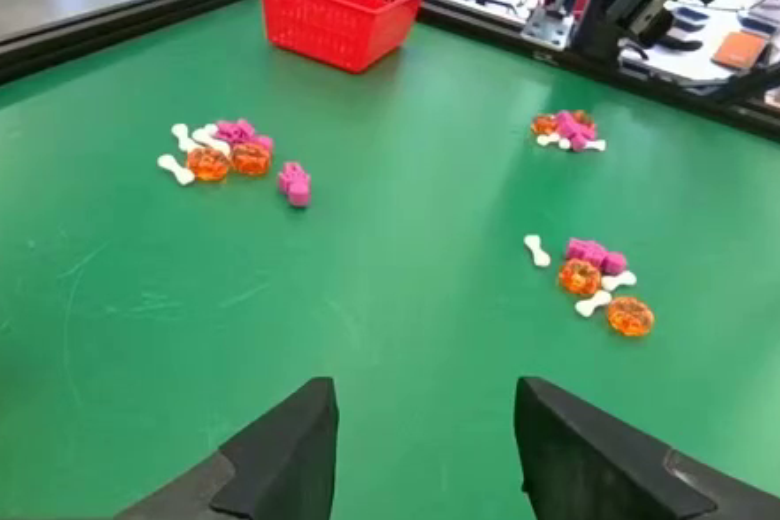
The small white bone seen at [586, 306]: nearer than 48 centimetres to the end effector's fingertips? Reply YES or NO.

YES

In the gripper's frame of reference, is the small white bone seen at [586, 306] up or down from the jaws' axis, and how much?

down: 5.2 centimetres

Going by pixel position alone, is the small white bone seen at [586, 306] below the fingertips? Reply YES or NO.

NO

